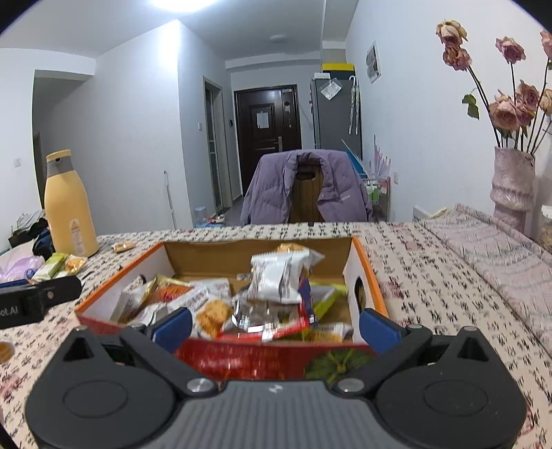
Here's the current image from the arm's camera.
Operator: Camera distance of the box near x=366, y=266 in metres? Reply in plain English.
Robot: Depth: 0.29 meters.
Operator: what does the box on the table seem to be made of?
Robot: it looks like it's made of cardboard.
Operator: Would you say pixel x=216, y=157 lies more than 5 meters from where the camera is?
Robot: No
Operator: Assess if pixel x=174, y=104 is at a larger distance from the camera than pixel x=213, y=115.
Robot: No
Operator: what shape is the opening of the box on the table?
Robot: roughly rectangular
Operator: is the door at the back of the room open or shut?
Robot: the dark door at the back is shut.
